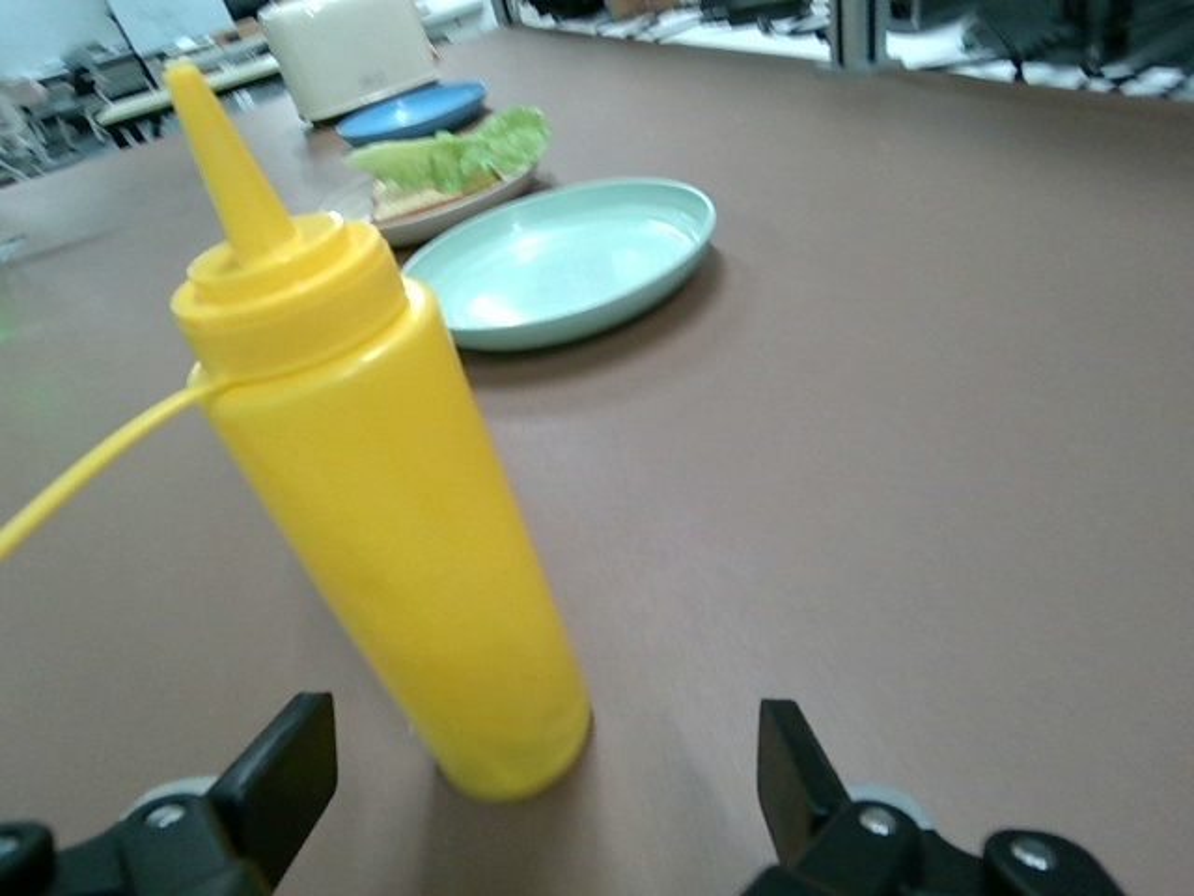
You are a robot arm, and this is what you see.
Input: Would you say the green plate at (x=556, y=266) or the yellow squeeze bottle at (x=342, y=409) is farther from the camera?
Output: The green plate.
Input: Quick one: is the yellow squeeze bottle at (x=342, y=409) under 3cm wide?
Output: No.
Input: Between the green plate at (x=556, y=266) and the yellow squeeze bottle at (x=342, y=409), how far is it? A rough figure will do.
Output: 0.36m.
